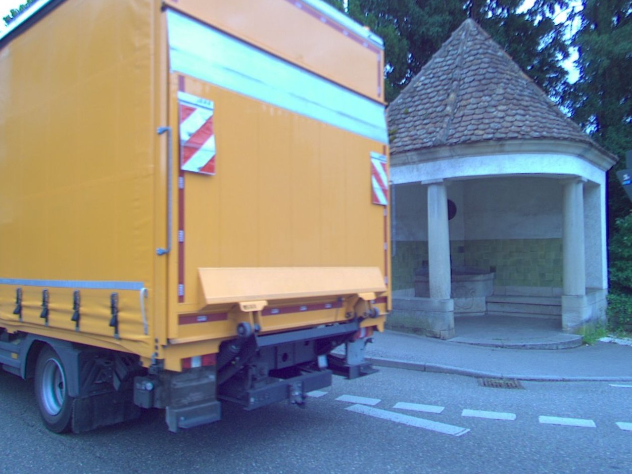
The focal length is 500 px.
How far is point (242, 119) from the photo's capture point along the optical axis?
2.46 meters

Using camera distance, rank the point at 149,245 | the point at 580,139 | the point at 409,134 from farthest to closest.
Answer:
the point at 580,139 > the point at 409,134 > the point at 149,245

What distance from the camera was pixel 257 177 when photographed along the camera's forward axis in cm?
256

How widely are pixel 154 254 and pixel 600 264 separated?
959 cm

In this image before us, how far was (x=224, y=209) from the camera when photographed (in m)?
2.46

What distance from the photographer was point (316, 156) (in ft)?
9.57

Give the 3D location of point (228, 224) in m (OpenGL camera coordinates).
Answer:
(-0.43, 0.06, -2.45)

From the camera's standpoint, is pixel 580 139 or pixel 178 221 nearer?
pixel 178 221

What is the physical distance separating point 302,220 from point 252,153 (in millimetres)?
462

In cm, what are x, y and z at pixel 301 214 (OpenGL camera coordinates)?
(-8, 12, -278)

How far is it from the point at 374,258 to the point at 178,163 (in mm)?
1380

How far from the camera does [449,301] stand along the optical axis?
3873 mm

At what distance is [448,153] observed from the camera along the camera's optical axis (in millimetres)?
4282

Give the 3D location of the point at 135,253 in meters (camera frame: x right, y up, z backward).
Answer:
(-1.14, -0.10, -3.15)

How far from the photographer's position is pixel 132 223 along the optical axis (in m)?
3.18

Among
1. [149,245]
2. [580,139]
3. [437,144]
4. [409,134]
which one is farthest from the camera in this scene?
[580,139]

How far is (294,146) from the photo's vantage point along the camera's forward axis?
2.73 m

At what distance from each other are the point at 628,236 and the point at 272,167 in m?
10.5

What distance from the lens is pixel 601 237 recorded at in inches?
397

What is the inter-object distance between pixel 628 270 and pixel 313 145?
1019 centimetres

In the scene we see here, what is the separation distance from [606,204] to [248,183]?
9.81m

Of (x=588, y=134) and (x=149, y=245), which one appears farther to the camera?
(x=588, y=134)

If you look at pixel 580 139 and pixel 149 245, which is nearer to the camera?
pixel 149 245
